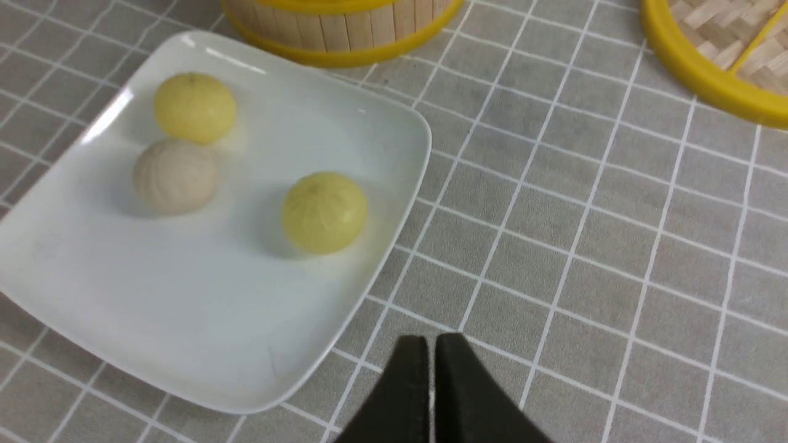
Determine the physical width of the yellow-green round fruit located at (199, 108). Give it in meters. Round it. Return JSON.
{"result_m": 0.05}
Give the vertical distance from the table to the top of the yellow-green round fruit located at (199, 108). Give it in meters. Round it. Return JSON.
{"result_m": 0.05}
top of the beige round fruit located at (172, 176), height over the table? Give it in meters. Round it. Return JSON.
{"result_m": 0.05}
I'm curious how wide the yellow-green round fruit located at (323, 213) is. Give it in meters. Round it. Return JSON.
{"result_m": 0.05}
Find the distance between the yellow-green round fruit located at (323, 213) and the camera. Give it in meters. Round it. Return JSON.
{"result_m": 0.35}
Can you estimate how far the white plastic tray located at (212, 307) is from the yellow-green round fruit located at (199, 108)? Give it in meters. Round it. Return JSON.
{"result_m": 0.14}
